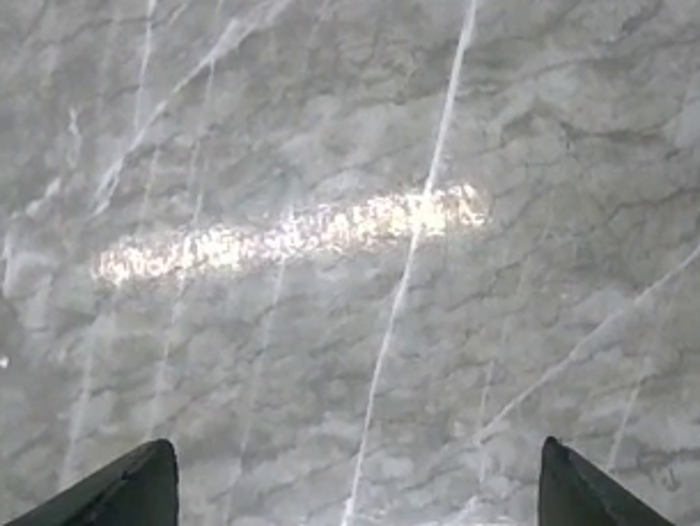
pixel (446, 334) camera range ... 27 centimeters
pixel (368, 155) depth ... 28 centimeters
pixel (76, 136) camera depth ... 32 centimeters
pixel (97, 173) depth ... 32 centimeters
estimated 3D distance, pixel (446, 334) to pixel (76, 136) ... 15 centimeters
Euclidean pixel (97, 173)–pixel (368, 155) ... 10 centimeters
